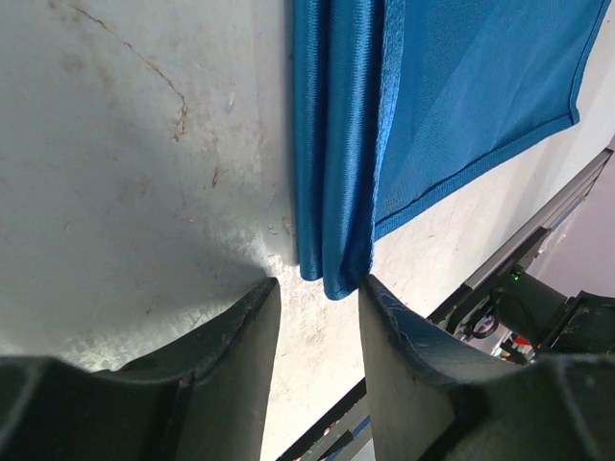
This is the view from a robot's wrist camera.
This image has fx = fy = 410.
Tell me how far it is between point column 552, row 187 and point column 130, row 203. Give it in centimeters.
44.8
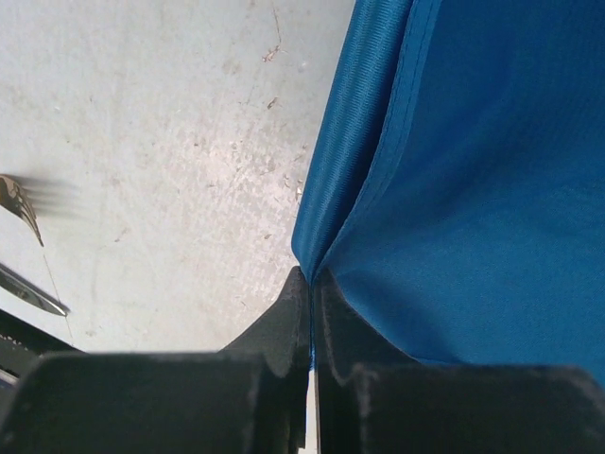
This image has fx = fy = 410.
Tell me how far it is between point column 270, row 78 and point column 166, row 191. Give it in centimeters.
7.9
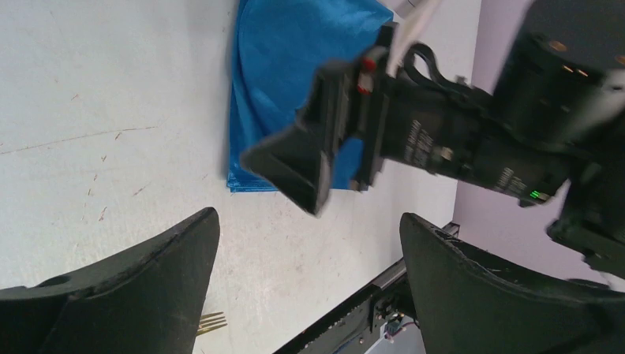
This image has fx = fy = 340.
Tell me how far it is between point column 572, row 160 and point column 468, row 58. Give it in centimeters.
63.1
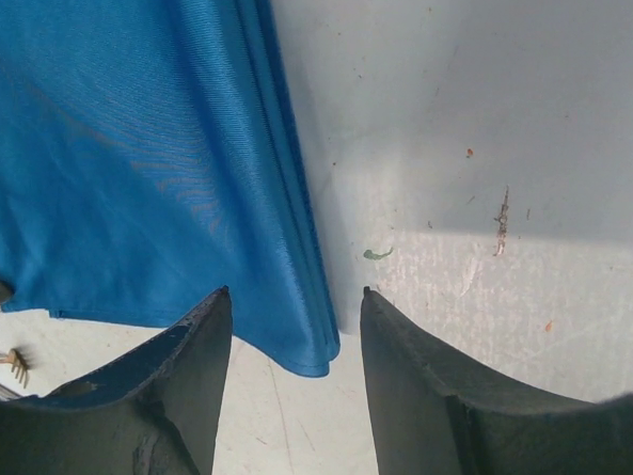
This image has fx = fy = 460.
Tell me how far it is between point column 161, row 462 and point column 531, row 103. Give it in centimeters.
12.6
